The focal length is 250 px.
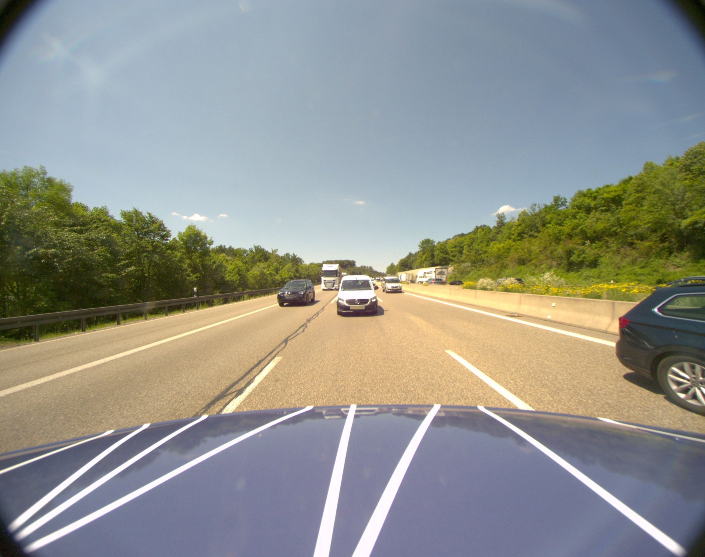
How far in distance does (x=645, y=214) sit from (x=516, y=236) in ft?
100

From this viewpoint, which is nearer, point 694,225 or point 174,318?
point 174,318

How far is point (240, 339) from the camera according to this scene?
7.39 meters

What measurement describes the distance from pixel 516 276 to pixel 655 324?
5455 cm

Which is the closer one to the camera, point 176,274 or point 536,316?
point 536,316

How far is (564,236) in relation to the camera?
4250 centimetres

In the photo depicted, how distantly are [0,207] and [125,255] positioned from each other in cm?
823

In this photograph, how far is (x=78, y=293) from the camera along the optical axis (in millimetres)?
16410

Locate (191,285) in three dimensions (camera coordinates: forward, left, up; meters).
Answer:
(23.77, 15.61, -0.41)

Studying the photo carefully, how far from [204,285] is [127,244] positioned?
983cm

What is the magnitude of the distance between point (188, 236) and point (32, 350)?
21655 mm

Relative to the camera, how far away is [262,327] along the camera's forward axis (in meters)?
9.21

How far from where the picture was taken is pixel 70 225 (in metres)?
12.8

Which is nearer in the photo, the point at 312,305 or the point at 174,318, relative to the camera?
the point at 174,318

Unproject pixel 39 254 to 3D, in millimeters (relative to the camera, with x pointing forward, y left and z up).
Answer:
(11218, 14241, 1221)

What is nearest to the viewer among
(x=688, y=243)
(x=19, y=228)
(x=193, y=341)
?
(x=193, y=341)

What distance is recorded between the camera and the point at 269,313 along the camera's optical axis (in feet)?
43.1

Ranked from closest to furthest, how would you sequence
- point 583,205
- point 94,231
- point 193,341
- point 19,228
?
point 193,341
point 19,228
point 94,231
point 583,205

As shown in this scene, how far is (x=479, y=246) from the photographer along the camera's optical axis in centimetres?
7054

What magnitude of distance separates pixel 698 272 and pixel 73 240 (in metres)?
47.8

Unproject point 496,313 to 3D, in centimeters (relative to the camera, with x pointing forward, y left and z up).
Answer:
(1089, -627, -141)

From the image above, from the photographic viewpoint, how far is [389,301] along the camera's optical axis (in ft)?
58.6

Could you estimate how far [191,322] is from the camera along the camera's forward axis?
35.3 ft
